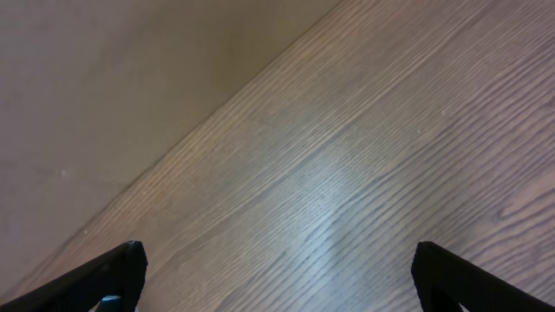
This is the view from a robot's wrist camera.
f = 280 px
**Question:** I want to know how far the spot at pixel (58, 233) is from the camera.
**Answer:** About 486mm.

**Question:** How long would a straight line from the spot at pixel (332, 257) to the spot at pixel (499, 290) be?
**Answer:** About 336mm.

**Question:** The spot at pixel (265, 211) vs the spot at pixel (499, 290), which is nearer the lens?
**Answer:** The spot at pixel (499, 290).

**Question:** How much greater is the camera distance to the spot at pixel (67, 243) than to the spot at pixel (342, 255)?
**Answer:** About 142mm.

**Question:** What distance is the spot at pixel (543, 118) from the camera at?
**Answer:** About 343mm.

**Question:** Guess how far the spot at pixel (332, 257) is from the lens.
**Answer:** About 378mm.

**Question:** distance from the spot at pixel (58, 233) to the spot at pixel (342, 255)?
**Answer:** About 481mm.

